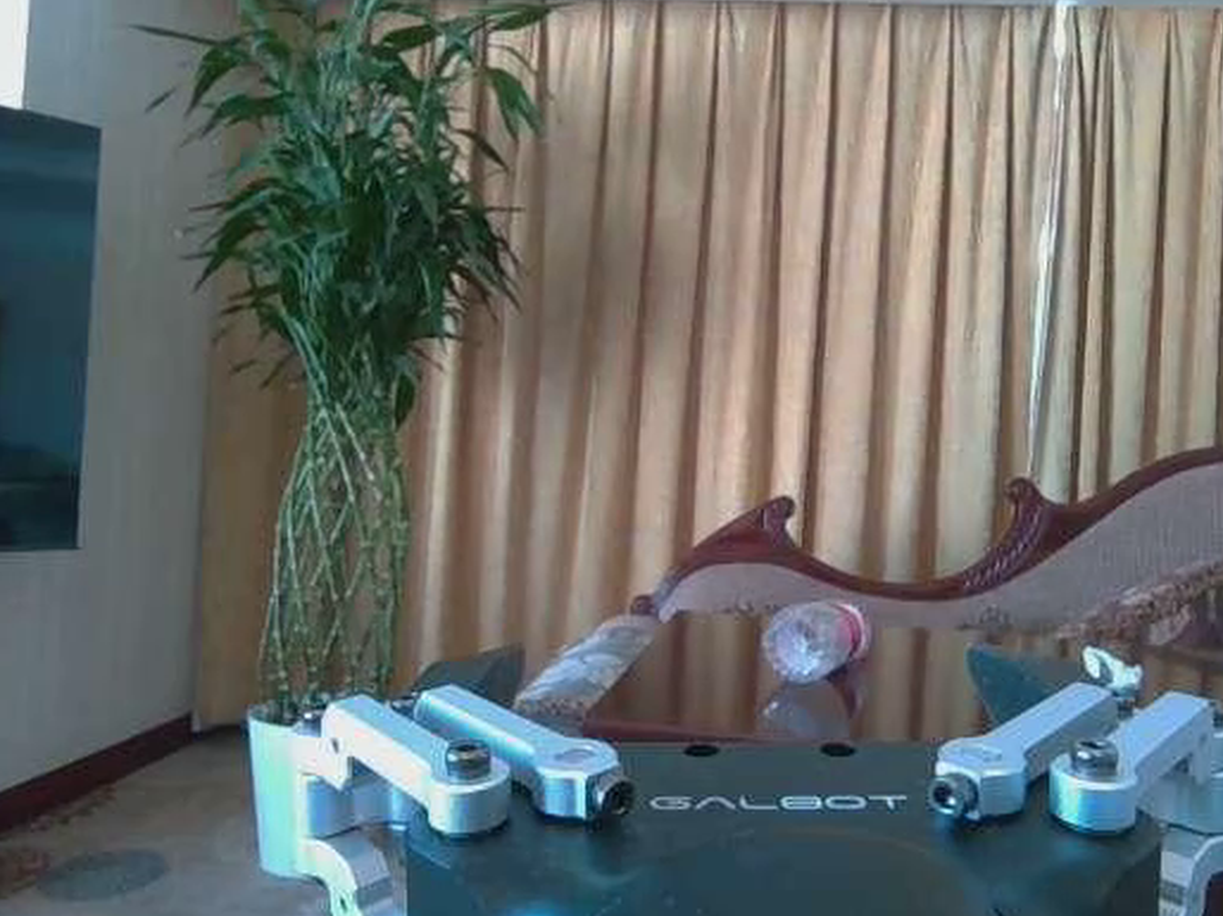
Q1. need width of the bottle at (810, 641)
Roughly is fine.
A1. 6 cm

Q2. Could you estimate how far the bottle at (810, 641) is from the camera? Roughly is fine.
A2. 75 cm

